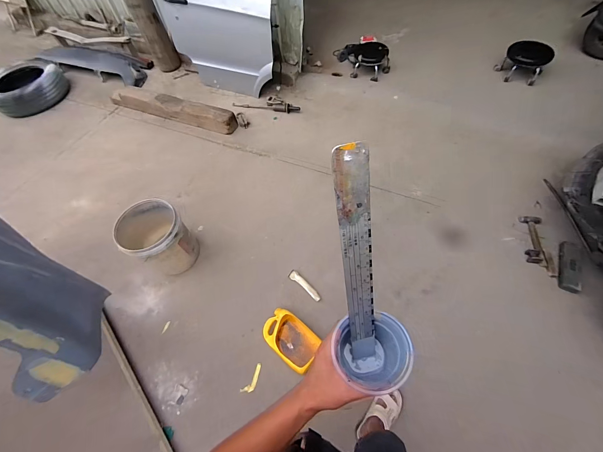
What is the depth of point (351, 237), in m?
0.31
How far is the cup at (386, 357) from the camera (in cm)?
36.0
